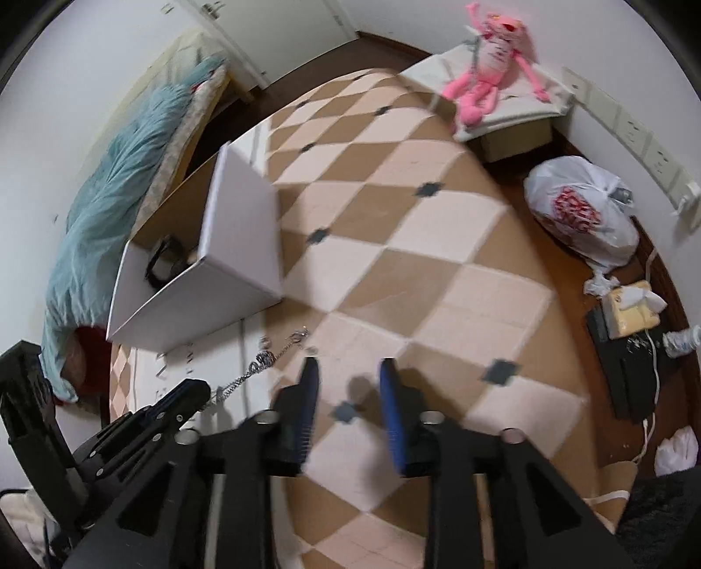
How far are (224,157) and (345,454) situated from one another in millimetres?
213

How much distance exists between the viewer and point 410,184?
0.172 m

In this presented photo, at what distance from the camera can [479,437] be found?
0.236 feet

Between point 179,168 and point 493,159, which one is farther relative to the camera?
point 179,168

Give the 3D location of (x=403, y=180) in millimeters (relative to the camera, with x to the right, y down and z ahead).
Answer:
(39, -83, 176)

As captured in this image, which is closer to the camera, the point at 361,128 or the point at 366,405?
the point at 366,405

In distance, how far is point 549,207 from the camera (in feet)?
1.364

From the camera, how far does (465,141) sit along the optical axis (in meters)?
0.486

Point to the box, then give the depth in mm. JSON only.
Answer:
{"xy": [245, 227], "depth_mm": 168}

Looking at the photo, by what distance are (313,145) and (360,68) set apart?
5.055ft

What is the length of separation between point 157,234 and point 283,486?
0.896 ft

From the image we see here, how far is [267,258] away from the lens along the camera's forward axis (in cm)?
18.4

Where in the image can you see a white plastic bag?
(578, 210)

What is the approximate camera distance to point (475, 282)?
0.133m

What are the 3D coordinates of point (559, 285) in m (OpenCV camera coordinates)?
(0.470, -0.029, 0.465)

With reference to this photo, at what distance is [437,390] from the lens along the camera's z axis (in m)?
0.124

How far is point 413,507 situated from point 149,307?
8.10 inches

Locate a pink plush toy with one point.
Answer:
(482, 83)

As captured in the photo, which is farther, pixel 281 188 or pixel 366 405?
pixel 281 188

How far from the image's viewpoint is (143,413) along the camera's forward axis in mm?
146
